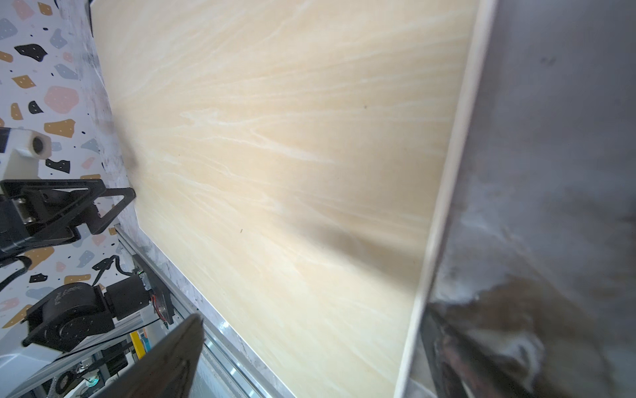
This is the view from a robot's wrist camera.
Q1. What's the as-the-crow-flies distance from the surface at (252,371) to the surface at (167,51)?
A1. It comes to 28 centimeters.

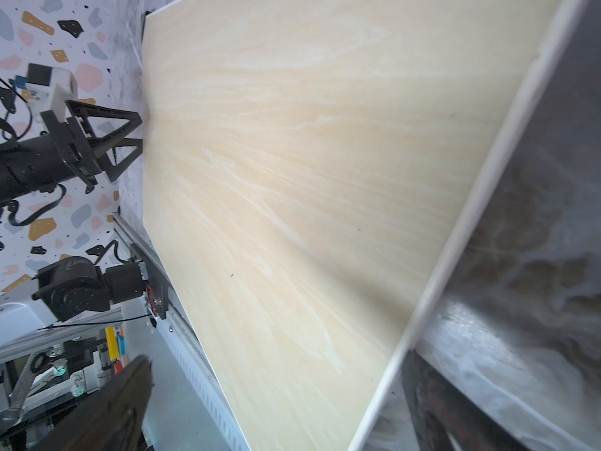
Q2. What's the as-the-crow-flies distance from the surface at (284,130) to the surface at (50,132)?
A2. It comes to 30 centimeters.

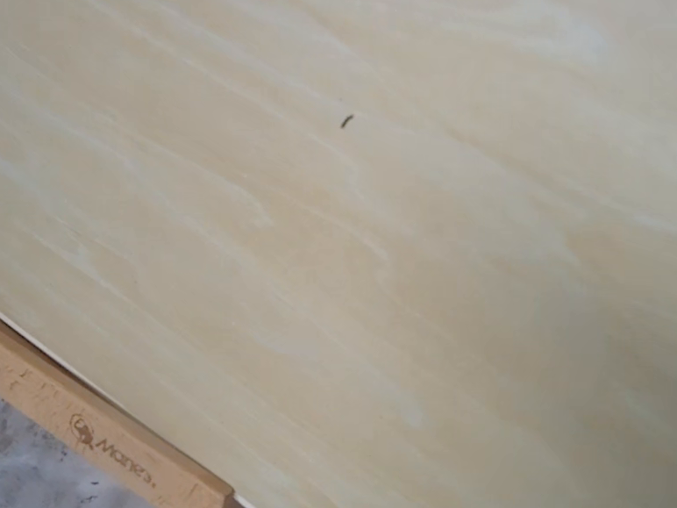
Q3. What's the as-the-crow-flies distance from the surface at (621,240) to the surface at (312,166)?
A3. It comes to 7 centimeters.

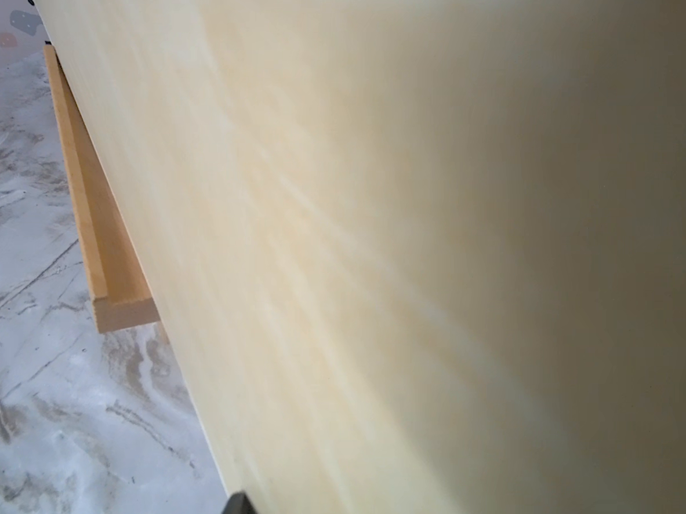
Q4. What's the as-the-crow-flies distance from the surface at (16,153) to the surface at (170,404)?
A4. It comes to 28 centimeters.

